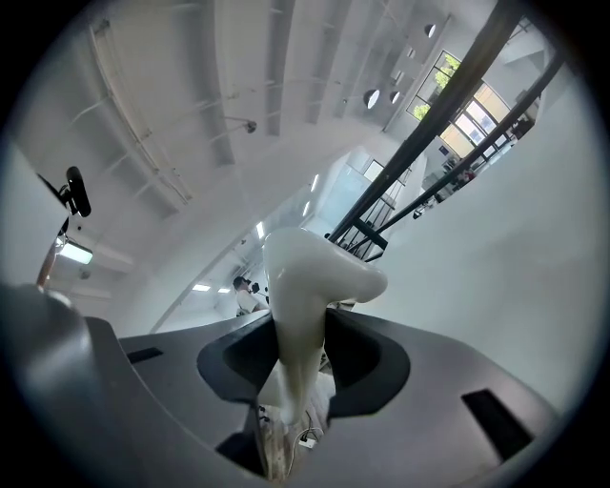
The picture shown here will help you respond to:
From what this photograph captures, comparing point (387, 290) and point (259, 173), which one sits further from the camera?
point (259, 173)

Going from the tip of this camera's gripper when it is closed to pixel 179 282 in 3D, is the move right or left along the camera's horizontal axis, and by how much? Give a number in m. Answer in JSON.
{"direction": "left", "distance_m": 2.199}

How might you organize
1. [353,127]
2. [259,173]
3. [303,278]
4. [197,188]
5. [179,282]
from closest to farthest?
[303,278]
[179,282]
[197,188]
[259,173]
[353,127]

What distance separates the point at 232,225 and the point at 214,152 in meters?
1.59

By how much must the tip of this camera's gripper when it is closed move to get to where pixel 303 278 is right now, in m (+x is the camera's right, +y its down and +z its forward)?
(0.006, -0.030, -0.022)

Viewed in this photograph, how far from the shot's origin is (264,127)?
2991 millimetres

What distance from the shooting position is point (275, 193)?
9.957 feet

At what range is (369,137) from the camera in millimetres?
4789

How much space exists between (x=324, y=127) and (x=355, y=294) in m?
5.75

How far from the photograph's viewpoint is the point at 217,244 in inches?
94.81

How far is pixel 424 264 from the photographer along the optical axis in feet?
1.18

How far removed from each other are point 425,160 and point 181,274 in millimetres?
7903

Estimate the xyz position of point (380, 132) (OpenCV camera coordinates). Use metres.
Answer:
(3.321, -4.775, 5.054)

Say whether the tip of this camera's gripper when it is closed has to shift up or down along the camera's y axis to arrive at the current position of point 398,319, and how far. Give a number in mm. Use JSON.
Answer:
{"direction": "down", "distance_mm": 151}

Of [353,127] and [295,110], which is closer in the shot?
[295,110]

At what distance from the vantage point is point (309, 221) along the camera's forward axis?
656.7 centimetres

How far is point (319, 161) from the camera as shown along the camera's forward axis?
366.7 cm

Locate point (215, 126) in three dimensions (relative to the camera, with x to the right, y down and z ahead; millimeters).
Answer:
(-1685, -2160, 2019)

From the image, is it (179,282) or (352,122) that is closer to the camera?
(179,282)

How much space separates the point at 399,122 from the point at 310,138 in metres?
4.37

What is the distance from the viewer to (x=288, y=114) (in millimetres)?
3191

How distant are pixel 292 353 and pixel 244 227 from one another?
2.83 meters

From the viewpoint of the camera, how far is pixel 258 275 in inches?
249.11

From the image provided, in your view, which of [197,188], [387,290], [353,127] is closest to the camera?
[387,290]

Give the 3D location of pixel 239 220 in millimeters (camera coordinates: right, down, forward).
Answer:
(-1284, -398, 2657)

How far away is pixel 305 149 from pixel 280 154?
0.79m

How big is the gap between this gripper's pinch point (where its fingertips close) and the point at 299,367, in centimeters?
5.0
